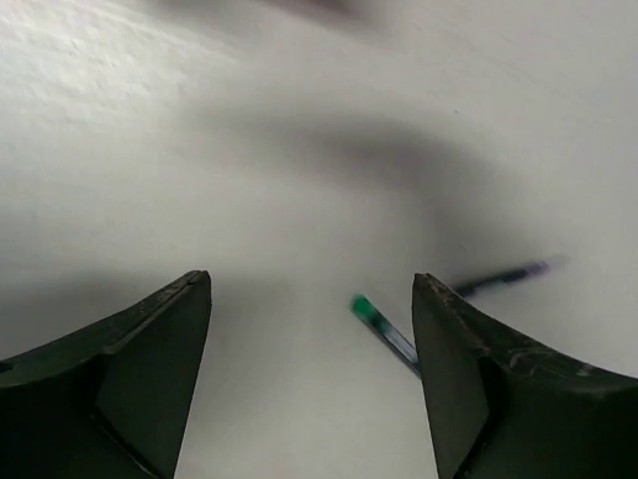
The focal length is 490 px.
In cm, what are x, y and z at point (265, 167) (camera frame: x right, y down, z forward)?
(-2.4, -3.4, 22.5)

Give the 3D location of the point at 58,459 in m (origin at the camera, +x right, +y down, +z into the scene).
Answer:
(-0.036, 0.031, 0.068)

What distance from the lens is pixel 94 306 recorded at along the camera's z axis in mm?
193

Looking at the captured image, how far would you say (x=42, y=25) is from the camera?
6.59 inches

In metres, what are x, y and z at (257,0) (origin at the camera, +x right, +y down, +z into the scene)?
(-0.027, -0.104, 0.209)

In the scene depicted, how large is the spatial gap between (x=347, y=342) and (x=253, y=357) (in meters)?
0.058

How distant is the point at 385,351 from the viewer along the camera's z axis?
29.0cm

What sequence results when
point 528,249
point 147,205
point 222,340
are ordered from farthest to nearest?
point 528,249 > point 222,340 > point 147,205

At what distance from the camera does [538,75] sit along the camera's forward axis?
32.9 centimetres

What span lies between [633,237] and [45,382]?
514 millimetres

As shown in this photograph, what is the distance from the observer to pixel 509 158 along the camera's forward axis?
0.325 meters

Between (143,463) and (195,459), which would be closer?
(143,463)

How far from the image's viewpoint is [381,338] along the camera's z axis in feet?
0.940

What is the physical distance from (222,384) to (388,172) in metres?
0.140

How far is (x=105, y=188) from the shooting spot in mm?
188

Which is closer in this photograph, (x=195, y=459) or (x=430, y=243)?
(x=195, y=459)

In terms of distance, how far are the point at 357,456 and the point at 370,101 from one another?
0.676 ft

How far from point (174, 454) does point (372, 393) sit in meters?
0.187

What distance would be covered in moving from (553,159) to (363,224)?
18.4cm

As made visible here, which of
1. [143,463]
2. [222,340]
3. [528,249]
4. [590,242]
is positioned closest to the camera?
[143,463]

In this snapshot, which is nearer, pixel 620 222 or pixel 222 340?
pixel 222 340

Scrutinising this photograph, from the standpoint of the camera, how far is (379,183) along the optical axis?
265mm

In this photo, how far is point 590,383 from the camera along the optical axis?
6.6 centimetres
